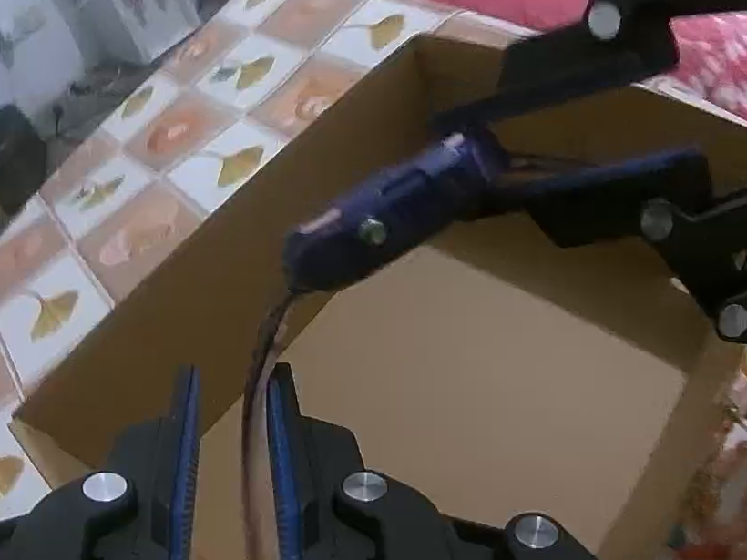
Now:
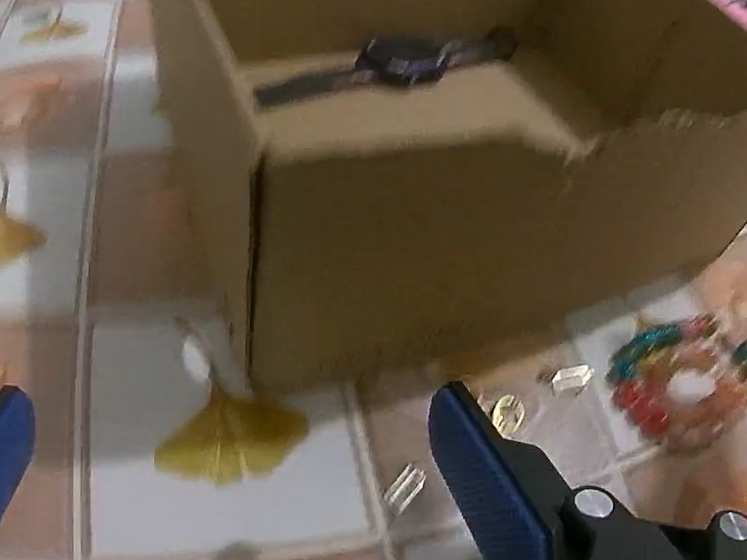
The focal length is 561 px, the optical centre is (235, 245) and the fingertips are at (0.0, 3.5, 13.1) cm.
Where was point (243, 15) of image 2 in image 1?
[153, 425]
